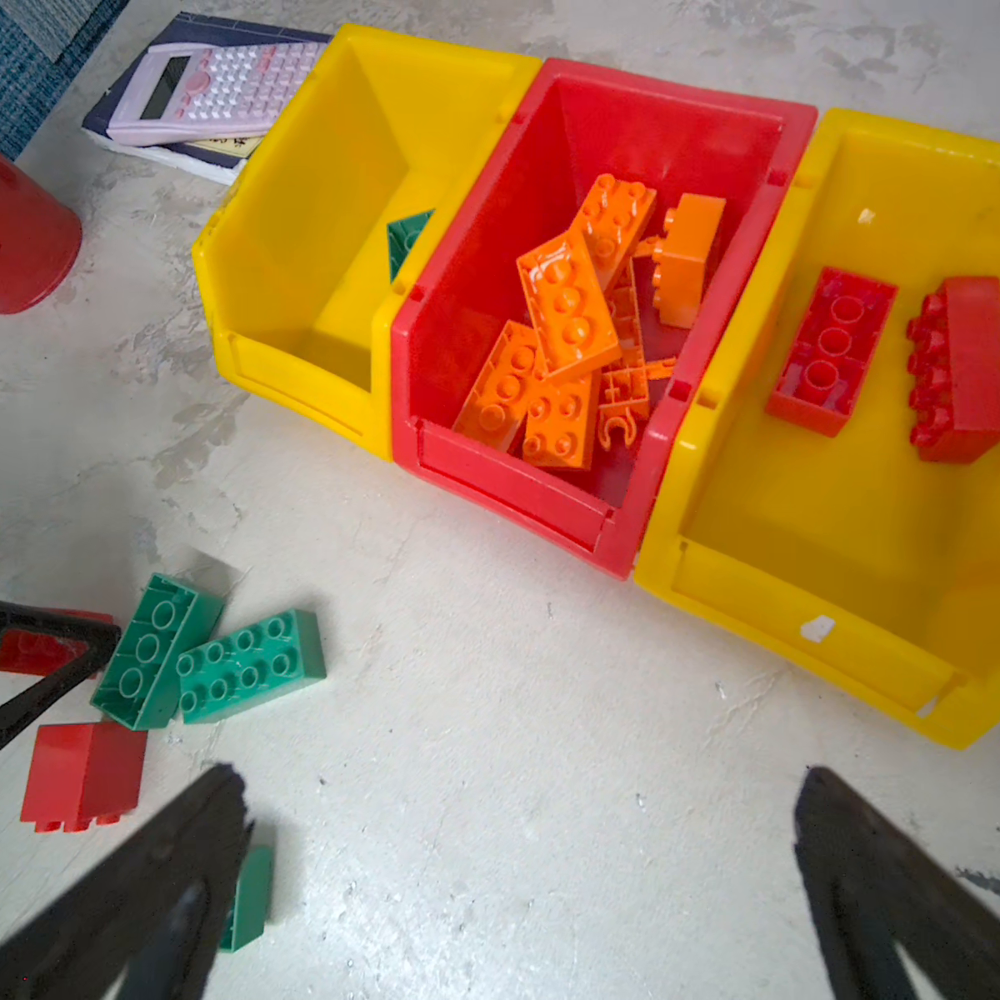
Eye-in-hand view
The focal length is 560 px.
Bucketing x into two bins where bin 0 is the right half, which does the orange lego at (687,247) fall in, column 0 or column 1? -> column 0
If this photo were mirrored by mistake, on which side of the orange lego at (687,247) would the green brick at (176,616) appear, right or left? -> right
